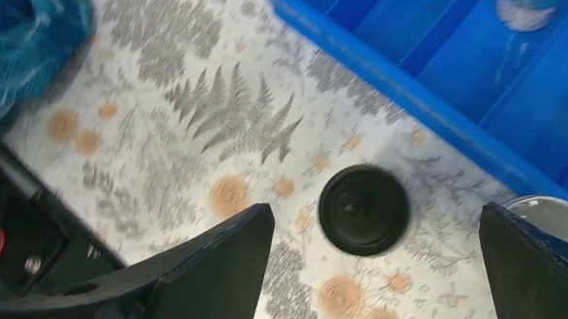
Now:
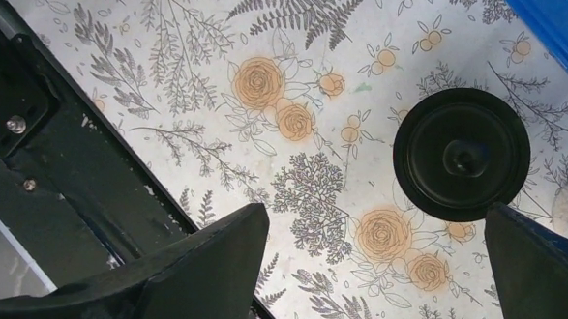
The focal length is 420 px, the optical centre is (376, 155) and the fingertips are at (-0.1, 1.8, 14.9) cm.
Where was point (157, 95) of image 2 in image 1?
[149, 218]
